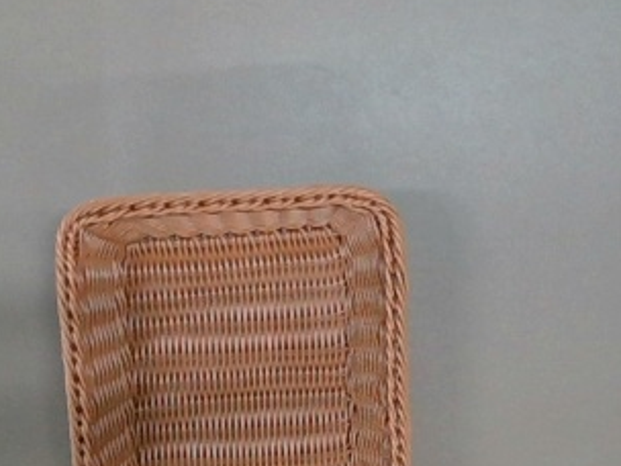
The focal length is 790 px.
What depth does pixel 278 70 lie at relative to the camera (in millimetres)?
601

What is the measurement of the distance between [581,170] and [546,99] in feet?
0.202

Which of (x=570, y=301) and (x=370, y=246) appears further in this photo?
(x=570, y=301)

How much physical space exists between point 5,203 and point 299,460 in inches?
11.94

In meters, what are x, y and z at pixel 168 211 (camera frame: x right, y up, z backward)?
(-0.101, 0.015, -0.566)

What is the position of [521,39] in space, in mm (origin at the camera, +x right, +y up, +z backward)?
(160, 146, -603)

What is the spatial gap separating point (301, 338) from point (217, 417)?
3.62 inches

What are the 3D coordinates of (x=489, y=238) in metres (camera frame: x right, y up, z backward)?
(0.139, -0.004, -0.614)

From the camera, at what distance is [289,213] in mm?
585

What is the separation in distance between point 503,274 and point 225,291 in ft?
0.711

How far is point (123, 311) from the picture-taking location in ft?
2.001

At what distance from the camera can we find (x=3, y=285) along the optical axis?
1.999 feet

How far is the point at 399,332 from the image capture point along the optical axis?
55.3 cm

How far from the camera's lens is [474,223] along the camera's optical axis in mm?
613

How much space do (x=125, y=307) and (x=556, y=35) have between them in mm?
389

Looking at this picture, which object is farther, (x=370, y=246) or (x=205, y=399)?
(x=205, y=399)

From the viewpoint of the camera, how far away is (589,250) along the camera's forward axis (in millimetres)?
617

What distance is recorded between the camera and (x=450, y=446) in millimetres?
627

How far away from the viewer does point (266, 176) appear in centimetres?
60.7

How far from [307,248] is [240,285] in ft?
0.194
